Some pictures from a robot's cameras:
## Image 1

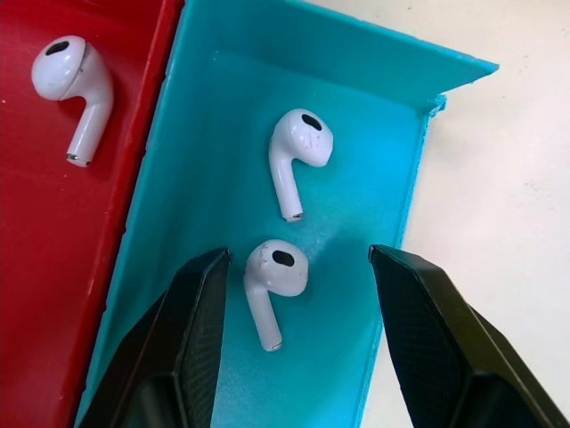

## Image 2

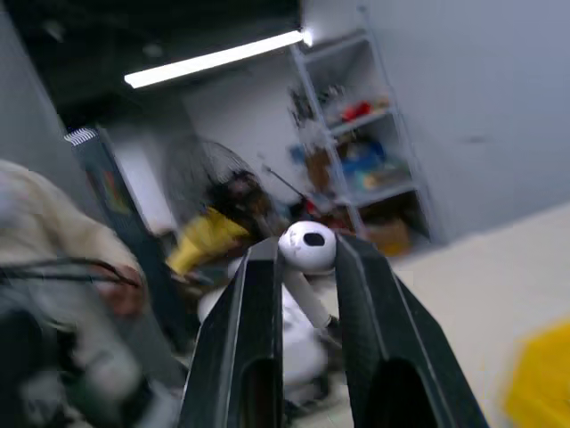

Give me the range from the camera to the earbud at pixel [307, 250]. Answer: 3.8 inches
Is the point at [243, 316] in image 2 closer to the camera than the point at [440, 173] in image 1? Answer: yep
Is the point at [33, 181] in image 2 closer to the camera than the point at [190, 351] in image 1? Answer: nope
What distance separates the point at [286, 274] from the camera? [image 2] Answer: 4.4 inches
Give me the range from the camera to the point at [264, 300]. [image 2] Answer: 2.7 inches
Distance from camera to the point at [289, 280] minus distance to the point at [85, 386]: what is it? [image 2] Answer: -7.0 inches
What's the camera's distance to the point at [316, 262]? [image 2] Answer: 3.8 inches
